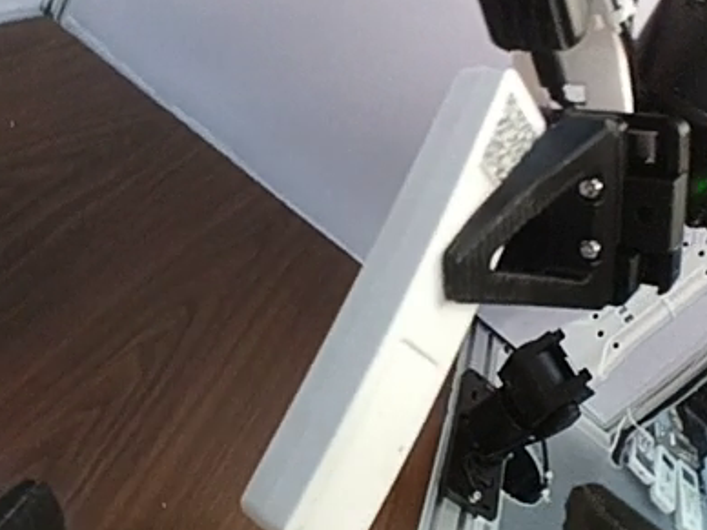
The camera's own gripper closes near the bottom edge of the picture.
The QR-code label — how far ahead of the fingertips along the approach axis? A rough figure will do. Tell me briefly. The QR-code label: 104 mm.
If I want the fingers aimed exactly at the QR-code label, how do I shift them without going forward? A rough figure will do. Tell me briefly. That's 59 mm right and 35 mm up.
